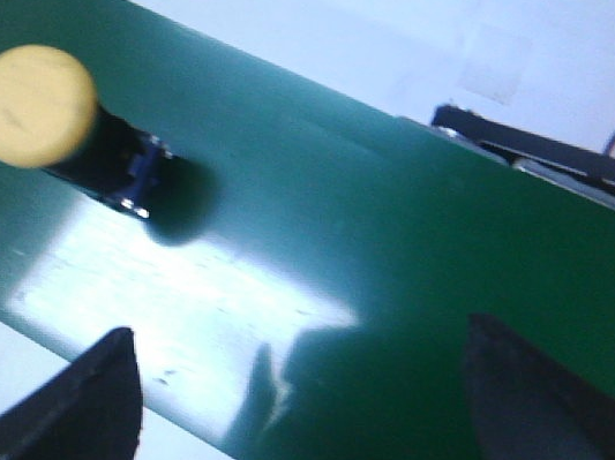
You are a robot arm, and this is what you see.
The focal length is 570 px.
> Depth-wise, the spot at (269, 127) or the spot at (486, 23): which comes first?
the spot at (269, 127)
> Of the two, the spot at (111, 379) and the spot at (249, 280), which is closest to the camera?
the spot at (111, 379)
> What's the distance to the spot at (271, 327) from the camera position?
22.1 cm
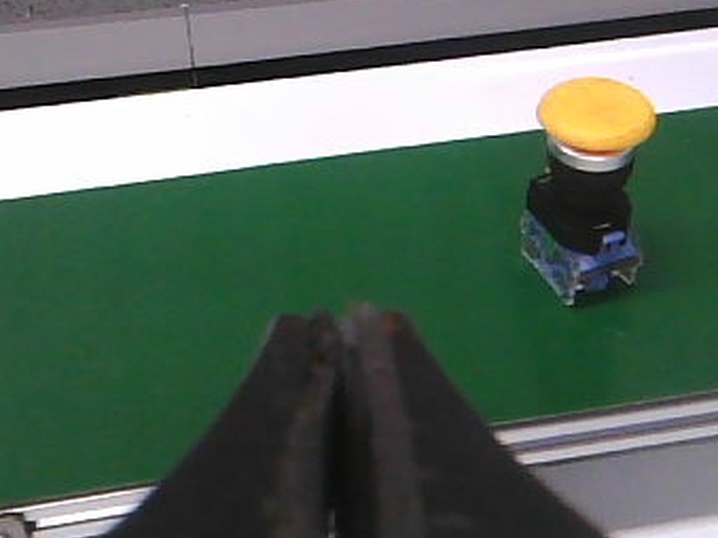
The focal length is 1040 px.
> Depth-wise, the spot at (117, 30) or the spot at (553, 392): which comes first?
the spot at (553, 392)
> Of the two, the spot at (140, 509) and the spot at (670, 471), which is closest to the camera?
the spot at (140, 509)
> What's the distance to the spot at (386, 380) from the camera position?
10.0 cm
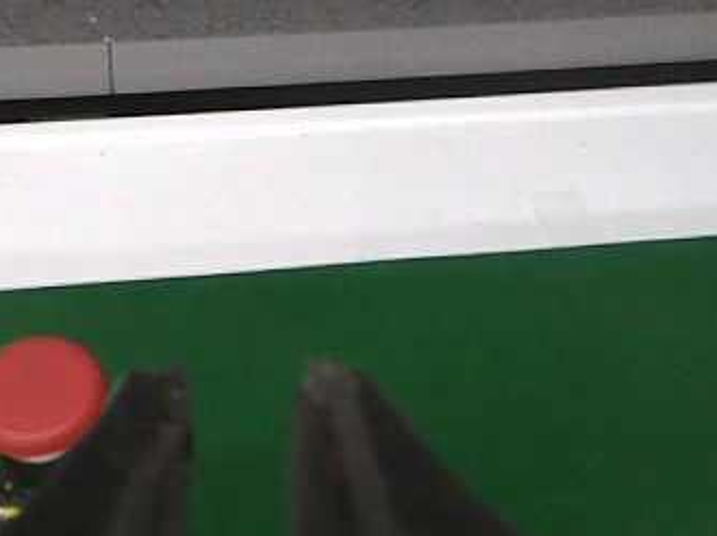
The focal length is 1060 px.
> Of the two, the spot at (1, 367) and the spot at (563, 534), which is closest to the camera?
the spot at (1, 367)
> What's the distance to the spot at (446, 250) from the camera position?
53.0 cm
